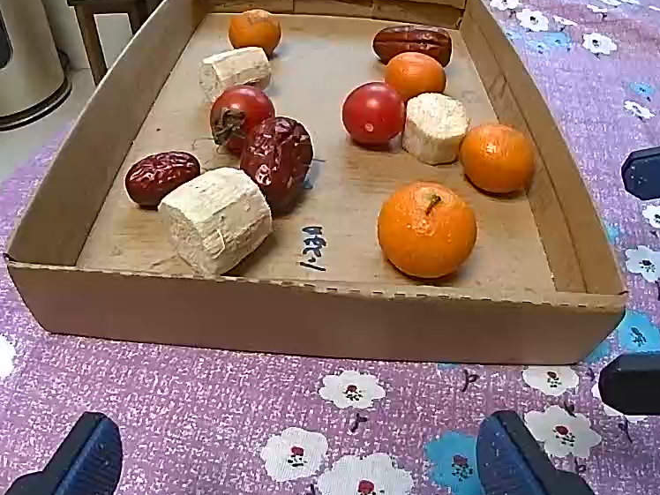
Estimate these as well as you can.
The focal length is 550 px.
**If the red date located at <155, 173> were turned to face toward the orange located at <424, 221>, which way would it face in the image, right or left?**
right

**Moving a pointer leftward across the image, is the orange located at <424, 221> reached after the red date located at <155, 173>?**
no

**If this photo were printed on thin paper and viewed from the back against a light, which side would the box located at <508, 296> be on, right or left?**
left

